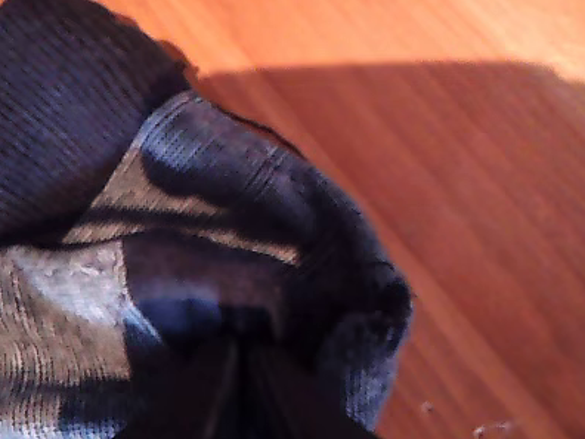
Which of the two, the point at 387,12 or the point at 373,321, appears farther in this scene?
the point at 387,12

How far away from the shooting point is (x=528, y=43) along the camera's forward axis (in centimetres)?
14.3

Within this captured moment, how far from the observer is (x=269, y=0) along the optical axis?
15.7cm

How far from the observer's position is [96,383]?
13.1cm

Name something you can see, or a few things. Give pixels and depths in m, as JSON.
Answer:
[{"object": "socks", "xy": [31, 322], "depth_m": 0.137}]

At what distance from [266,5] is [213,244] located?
6.2 centimetres

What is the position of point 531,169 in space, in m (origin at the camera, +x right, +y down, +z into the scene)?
(0.047, -0.010, 0.139)

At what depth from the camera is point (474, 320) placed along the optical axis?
0.14 metres

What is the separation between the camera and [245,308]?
0.397 ft

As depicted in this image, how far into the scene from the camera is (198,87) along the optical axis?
159 millimetres

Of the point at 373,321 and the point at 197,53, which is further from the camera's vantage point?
the point at 197,53

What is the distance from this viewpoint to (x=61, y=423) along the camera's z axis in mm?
128

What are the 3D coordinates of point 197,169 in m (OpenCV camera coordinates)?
(-0.019, -0.010, 0.132)

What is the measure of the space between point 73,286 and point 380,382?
0.06 metres

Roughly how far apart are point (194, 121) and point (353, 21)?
1.82 inches

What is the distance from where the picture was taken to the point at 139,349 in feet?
0.43

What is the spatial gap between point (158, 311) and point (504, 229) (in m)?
0.07
